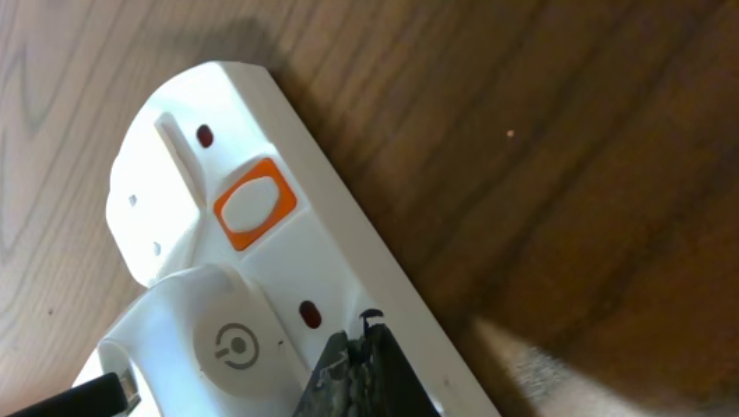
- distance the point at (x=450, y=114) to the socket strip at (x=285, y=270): 5.3 cm
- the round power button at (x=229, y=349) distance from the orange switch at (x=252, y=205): 3.8 cm
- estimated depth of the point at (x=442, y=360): 10.4 cm
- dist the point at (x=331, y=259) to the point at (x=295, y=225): 1.2 cm
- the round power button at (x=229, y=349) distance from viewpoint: 8.7 cm
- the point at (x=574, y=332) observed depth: 9.4 cm
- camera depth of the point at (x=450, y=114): 10.2 cm
